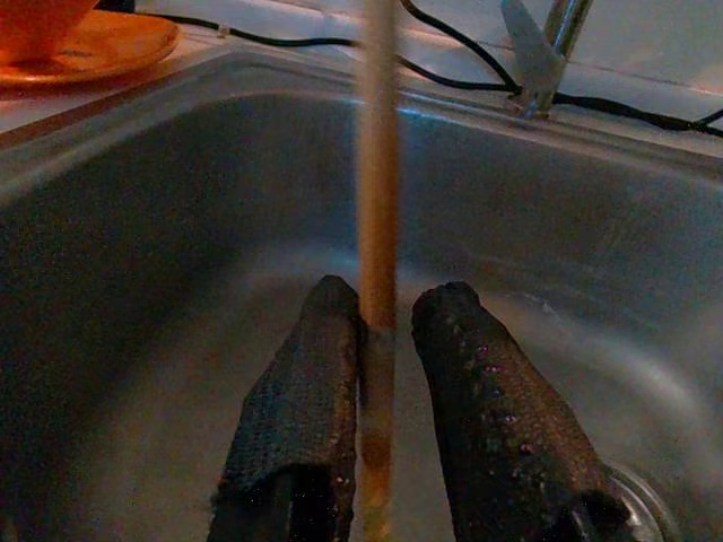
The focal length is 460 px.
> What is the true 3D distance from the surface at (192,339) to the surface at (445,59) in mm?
About 321 millimetres
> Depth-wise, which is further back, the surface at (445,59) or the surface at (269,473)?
The surface at (445,59)
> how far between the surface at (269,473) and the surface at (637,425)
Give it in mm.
About 398 millimetres
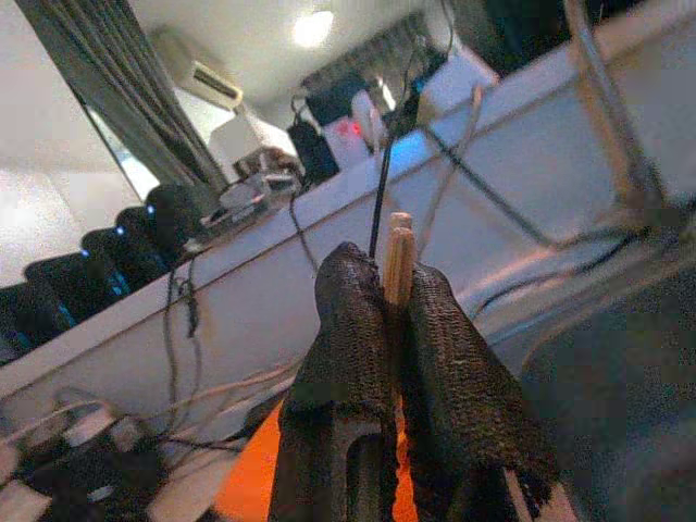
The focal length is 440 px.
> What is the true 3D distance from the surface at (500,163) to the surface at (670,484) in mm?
About 351 millimetres
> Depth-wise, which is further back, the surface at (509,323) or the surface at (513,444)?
The surface at (509,323)
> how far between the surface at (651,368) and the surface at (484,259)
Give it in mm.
About 198 millimetres
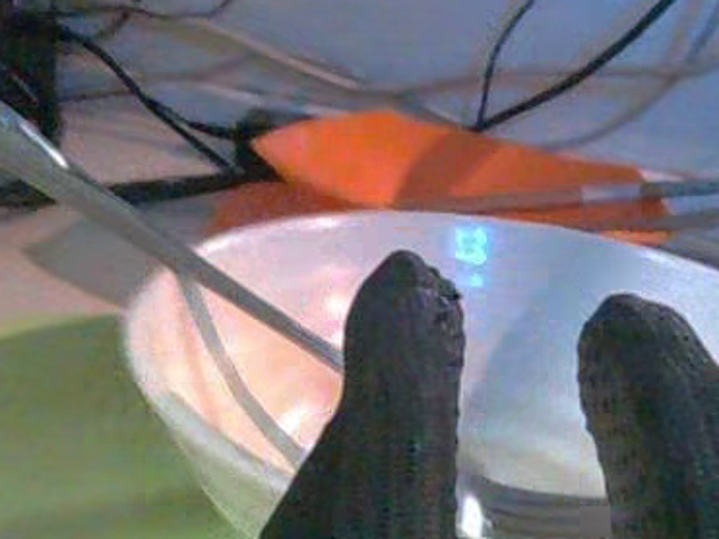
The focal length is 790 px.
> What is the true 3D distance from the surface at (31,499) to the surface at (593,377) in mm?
About 158 millimetres
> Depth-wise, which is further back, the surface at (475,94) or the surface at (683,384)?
The surface at (475,94)
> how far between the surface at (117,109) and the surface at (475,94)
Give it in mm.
About 249 millimetres
